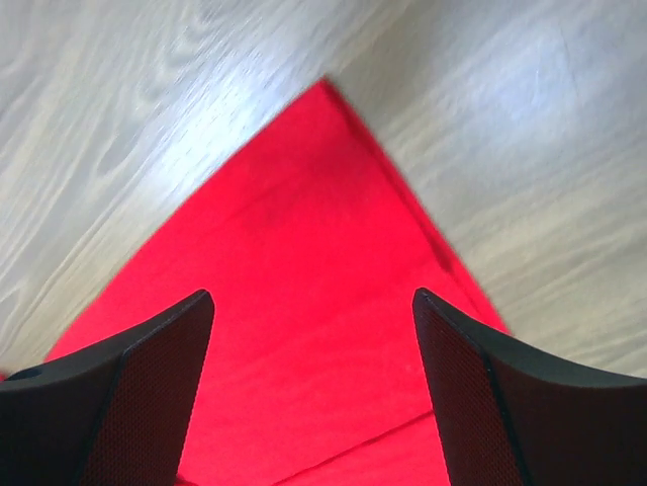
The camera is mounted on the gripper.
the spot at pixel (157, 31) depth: 7 in
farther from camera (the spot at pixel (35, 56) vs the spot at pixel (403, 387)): the spot at pixel (403, 387)
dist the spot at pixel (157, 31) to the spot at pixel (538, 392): 8 in
